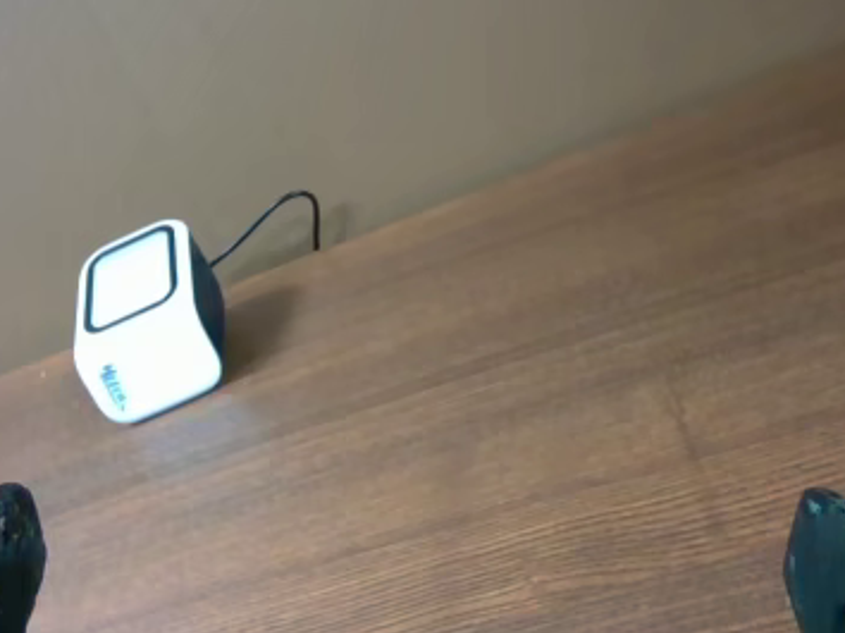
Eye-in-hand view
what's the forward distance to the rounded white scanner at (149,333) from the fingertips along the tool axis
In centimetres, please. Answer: 35.7 cm
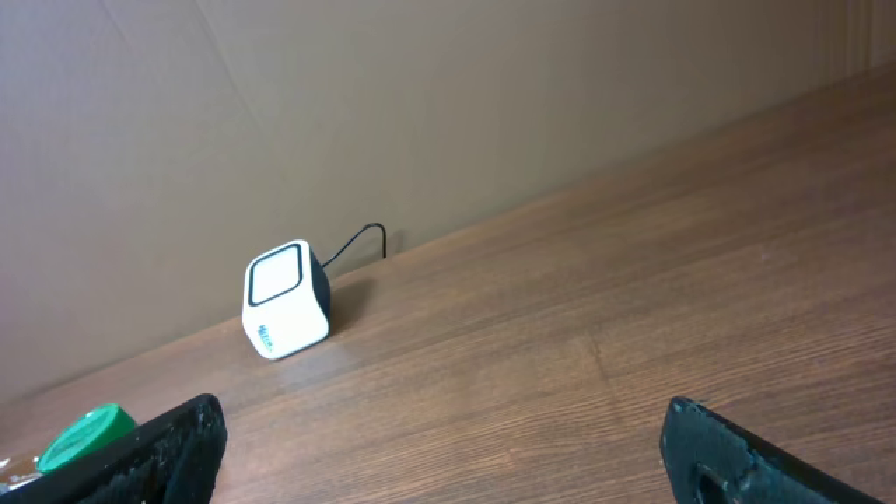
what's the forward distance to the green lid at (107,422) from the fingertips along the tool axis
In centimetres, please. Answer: 20.8 cm
